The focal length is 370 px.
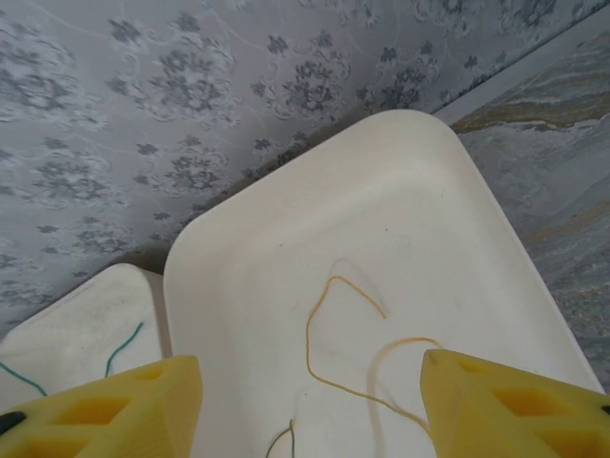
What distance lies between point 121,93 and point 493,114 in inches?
11.03

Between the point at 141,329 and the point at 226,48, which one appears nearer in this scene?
the point at 226,48

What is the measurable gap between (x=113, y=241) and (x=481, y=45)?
358 millimetres

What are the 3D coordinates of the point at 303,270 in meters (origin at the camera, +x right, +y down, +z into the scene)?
(-0.002, 0.037, 0.339)

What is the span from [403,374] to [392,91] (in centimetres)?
22.3

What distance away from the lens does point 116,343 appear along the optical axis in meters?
0.427

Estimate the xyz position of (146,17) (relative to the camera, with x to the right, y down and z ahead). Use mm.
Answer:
(-82, -109, 190)

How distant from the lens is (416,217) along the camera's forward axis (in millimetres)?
304

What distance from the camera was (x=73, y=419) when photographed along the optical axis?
0.068 meters

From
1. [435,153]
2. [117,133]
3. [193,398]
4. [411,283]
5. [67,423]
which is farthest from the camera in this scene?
[411,283]

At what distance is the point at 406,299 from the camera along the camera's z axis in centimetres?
29.1

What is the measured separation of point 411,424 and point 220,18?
29.2cm

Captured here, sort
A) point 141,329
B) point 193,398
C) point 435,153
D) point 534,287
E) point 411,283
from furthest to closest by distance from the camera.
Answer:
point 141,329, point 411,283, point 435,153, point 534,287, point 193,398

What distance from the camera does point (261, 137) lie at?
0.296 meters

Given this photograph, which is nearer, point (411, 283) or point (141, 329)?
point (411, 283)

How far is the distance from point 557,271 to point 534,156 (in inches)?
3.53

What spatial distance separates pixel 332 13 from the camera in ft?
0.737

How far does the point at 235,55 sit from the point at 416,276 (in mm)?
204

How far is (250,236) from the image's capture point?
1.127ft

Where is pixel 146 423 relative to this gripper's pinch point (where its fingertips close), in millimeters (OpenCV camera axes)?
(-30, -1, -27)

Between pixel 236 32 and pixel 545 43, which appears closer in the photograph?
pixel 236 32

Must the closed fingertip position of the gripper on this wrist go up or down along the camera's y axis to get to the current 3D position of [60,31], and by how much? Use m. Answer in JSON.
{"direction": "up", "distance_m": 0.133}

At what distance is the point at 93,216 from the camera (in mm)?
303

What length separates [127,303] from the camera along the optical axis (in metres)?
0.416

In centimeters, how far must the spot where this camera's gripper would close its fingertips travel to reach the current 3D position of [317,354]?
23.0

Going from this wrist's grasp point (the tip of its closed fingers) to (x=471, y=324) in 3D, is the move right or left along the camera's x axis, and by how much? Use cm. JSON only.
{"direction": "right", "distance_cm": 11.7}

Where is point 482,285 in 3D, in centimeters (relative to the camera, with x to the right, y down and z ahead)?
(12.8, 4.1, 26.9)
